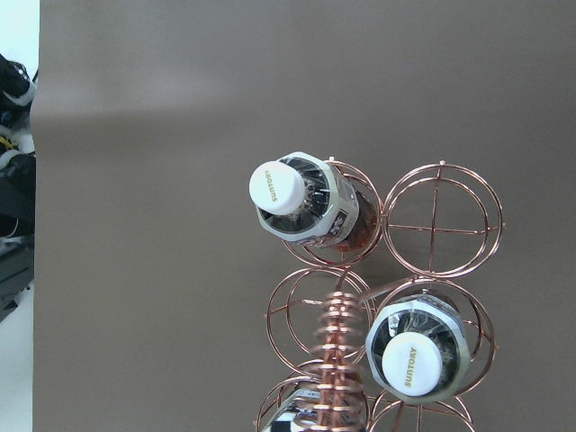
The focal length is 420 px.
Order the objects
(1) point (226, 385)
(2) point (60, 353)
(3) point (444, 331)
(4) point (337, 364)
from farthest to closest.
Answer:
(2) point (60, 353), (1) point (226, 385), (4) point (337, 364), (3) point (444, 331)

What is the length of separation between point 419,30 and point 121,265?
1.485 feet

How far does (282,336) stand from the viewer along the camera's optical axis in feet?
1.606

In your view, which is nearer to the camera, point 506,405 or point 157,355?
point 506,405

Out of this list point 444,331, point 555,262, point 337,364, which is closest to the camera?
point 444,331

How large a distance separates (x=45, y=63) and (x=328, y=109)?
0.386 m

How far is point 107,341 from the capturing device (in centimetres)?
53.0

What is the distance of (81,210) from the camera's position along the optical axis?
1.778 ft

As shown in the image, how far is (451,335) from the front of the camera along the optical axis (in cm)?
26.2

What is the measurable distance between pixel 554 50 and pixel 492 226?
198 millimetres

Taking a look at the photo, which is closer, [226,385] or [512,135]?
[512,135]

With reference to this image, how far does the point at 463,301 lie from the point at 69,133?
52.5 cm

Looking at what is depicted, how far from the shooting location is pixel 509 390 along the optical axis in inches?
17.40

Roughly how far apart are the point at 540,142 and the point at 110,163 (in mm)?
504

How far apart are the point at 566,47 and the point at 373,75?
7.94 inches

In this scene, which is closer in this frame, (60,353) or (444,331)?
(444,331)

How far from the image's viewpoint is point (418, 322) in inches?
10.57

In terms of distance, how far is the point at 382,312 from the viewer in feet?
0.946

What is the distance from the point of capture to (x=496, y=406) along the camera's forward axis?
0.444 m

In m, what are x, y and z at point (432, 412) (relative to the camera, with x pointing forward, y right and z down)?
(0.456, 0.157, 0.212)

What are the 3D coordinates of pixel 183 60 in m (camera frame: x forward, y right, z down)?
(0.522, -0.131, -0.197)

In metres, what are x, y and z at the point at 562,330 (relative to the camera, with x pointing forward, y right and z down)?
(0.435, 0.285, 0.117)

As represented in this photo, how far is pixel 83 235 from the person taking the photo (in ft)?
1.773
